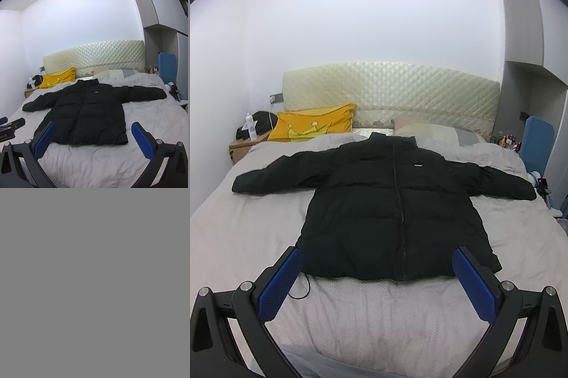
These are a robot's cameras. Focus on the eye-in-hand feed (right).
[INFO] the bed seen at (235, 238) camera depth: 42.2 centimeters
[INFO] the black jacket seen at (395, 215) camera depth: 46.7 centimeters
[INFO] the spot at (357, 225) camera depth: 42.3 centimeters
